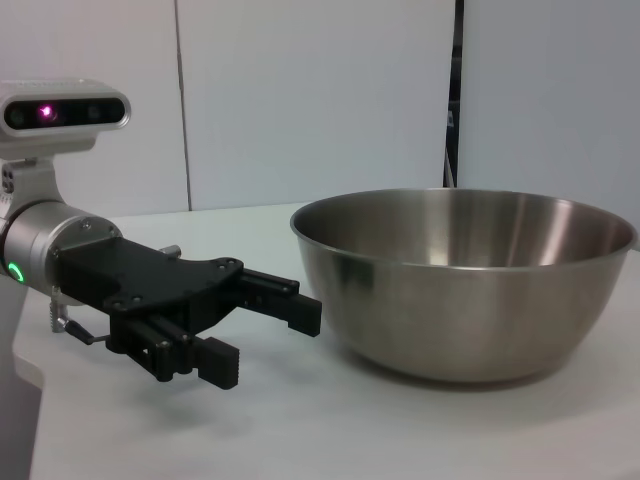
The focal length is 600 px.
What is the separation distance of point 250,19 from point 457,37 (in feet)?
1.038

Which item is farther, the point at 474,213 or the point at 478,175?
the point at 478,175

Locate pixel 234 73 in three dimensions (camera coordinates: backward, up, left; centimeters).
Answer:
(-84.5, 23.3, 12.8)

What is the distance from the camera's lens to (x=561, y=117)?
2.452 ft

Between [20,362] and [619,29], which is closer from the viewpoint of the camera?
[20,362]

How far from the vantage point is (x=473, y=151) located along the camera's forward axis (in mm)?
929

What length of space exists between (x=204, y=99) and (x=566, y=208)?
1.751ft

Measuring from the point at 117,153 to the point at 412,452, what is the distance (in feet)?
2.063

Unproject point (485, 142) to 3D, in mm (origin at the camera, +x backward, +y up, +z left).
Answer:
(-898, 146, -234)

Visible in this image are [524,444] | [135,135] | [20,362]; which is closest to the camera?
[524,444]

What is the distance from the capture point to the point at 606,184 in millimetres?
693

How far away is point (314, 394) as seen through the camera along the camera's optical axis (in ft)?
1.389

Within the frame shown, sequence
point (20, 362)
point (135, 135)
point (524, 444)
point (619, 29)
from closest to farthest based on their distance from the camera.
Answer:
point (524, 444), point (20, 362), point (619, 29), point (135, 135)

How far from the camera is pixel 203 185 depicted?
0.880m

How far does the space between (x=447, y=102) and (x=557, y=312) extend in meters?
0.625

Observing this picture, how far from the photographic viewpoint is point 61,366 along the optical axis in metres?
0.463

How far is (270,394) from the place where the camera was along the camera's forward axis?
0.423 metres

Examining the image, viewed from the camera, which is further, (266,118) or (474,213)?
(266,118)

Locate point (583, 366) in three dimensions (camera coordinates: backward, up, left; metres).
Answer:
(-0.460, -0.094, -0.193)

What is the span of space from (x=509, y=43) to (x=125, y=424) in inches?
27.12

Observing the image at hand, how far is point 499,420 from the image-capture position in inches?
15.53

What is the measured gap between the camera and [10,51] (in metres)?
0.761

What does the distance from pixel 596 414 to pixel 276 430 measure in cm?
21.0
